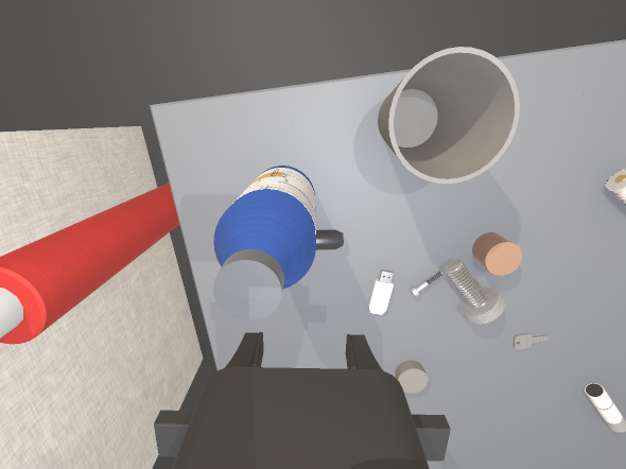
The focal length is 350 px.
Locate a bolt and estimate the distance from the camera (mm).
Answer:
(424, 284), 356 mm

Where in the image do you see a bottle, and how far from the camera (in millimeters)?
(267, 231), 178 millimeters

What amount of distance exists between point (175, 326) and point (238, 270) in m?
0.956

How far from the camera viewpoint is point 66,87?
0.909 m

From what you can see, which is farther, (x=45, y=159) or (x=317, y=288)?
(x=45, y=159)

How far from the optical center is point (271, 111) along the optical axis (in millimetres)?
312

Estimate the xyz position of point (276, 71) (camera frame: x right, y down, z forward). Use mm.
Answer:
(-94, -417, 897)

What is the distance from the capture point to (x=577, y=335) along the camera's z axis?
38.5 centimetres

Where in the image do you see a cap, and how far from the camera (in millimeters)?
(411, 377), 385 millimeters

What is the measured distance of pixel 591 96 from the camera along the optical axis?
308 millimetres

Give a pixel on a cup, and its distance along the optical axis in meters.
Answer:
[451, 115], 0.286 meters

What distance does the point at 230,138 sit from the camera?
32.0 cm

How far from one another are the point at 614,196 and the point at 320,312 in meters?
0.307

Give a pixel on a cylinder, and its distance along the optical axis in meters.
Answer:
[497, 254], 0.324 meters

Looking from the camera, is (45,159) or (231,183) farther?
(45,159)

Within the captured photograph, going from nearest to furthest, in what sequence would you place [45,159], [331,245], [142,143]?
[331,245]
[45,159]
[142,143]

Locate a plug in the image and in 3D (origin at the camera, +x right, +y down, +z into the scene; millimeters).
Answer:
[329,240], at (15, 6, 330)

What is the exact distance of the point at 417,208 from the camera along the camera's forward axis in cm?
34.0

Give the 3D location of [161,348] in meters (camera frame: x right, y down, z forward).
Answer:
(-0.393, 0.296, 0.908)

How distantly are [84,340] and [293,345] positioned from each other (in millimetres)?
470

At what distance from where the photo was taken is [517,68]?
0.988ft

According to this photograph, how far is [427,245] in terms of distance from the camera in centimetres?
35.2

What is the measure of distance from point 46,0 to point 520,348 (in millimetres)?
1208
